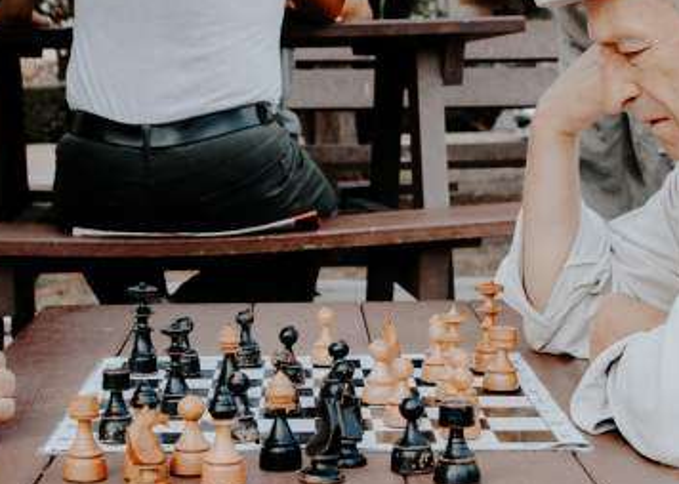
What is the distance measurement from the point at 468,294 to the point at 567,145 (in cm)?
442

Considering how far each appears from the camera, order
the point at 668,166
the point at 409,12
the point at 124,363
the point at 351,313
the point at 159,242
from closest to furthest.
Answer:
1. the point at 124,363
2. the point at 351,313
3. the point at 159,242
4. the point at 668,166
5. the point at 409,12

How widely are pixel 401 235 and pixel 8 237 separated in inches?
46.5

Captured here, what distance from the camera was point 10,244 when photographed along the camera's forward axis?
4188mm

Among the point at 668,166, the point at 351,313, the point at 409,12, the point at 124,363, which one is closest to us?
the point at 124,363

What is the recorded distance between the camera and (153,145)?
4.12 meters

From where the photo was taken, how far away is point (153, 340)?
267cm

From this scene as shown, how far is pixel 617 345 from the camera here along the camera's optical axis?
80.1 inches

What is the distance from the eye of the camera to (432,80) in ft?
17.1

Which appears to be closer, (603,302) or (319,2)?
(603,302)

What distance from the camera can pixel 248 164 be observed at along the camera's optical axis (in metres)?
4.14

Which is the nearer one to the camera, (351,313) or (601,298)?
(601,298)

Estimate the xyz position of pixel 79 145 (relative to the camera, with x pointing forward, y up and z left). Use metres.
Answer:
(4.20, 0.28, 0.77)

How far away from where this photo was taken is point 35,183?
10.4 m

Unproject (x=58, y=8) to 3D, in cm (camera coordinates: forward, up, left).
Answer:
(1721, 285, 343)

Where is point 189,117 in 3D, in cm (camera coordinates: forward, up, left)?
(410, 36, 43)

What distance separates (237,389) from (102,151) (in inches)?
85.4

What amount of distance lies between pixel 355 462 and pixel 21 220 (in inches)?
123

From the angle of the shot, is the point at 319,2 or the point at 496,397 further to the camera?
the point at 319,2

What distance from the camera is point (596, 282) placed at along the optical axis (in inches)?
99.9

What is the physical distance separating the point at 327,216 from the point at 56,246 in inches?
34.5

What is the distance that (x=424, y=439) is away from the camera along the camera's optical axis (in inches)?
72.9

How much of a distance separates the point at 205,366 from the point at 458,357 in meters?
0.48
